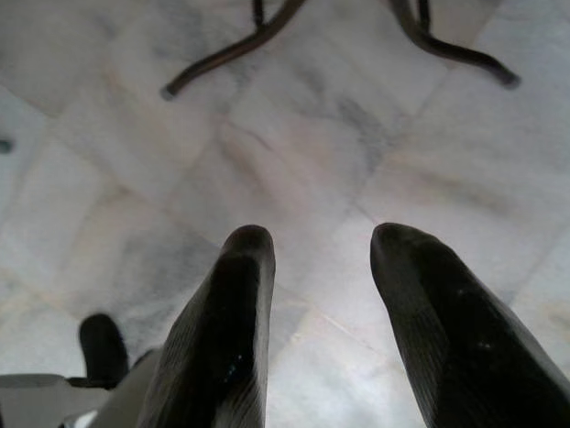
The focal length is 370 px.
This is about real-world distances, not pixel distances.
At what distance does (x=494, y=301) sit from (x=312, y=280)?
1.960 feet

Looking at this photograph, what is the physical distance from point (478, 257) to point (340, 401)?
13.82 inches

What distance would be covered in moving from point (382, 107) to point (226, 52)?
29.5 centimetres

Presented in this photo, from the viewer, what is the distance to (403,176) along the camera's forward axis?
0.665 metres

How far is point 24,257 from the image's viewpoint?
688mm

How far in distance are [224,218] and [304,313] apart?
0.223 metres

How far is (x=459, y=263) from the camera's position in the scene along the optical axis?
0.245 ft

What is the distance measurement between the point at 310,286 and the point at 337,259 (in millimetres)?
68

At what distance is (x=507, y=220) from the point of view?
65.5 cm

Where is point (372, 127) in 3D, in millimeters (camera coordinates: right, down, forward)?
(160, -157, 673)

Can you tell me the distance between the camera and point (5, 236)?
2.276 feet

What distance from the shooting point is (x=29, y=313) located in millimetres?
678

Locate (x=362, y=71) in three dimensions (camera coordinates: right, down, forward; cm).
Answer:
(14.4, -26.3, 68.1)

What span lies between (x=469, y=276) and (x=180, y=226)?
0.646 metres

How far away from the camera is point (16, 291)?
26.90 inches

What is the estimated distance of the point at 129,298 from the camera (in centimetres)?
67.0

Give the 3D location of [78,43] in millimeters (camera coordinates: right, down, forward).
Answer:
(-473, -390, 837)

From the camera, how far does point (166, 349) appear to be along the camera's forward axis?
63 mm
